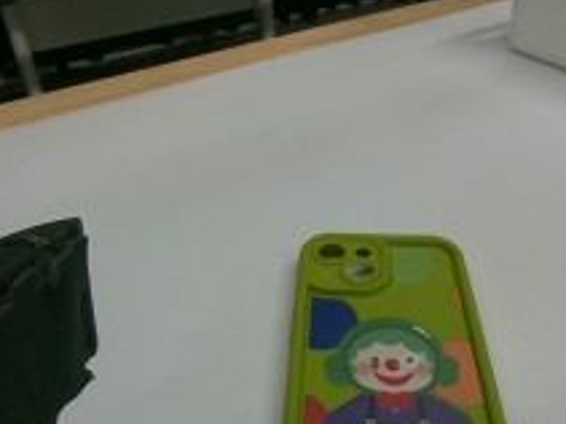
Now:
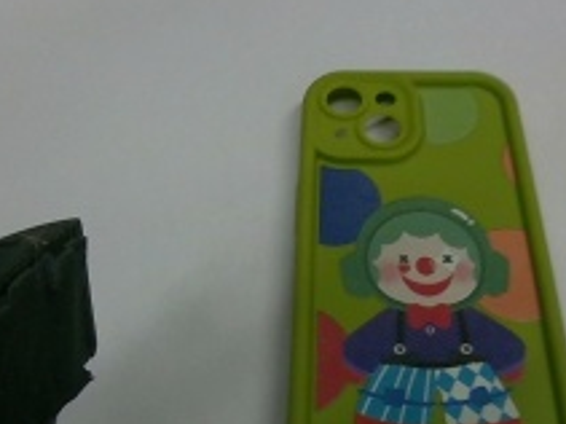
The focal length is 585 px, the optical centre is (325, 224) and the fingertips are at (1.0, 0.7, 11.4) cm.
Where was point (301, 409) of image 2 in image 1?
out of view
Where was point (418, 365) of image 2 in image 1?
out of view
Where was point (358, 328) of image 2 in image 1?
[337, 408]
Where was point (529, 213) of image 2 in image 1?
[474, 330]
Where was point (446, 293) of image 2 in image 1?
[408, 384]
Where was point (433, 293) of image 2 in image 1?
[398, 384]
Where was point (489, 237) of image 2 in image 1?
[442, 346]
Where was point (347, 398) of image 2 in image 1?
out of view
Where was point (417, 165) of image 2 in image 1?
[386, 296]
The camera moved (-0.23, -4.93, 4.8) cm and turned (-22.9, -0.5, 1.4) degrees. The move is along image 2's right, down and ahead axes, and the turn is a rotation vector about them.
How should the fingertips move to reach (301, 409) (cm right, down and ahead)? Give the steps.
Match in image 1: out of view, so can't triangulate
Depth by eye ≈ 15.2 cm
Right of the camera = (x - centre x) · depth / focal length = (301 - 325) · 15.2 / 585 = -0.6 cm
Down from the camera = (y - centre y) · depth / focal length = (409 - 224) · 15.2 / 585 = 4.8 cm
Offset = (right, down, depth) - fingertips = (-0.6, 4.8, 15.2) - (1.0, 0.7, 11.4) = (-1.6, 4.1, 3.8) cm
Between the fingers? no
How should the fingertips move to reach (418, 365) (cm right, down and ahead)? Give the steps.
Match in image 1: out of view, so can't triangulate
Depth by eye ≈ 15.7 cm
Right of the camera = (x - centre x) · depth / focal length = (418 - 325) · 15.7 / 585 = 2.5 cm
Down from the camera = (y - centre y) · depth / focal length = (365 - 224) · 15.7 / 585 = 3.8 cm
Offset = (right, down, depth) - fingertips = (2.5, 3.8, 15.7) - (1.0, 0.7, 11.4) = (1.5, 3.1, 4.3) cm
Between the fingers? no
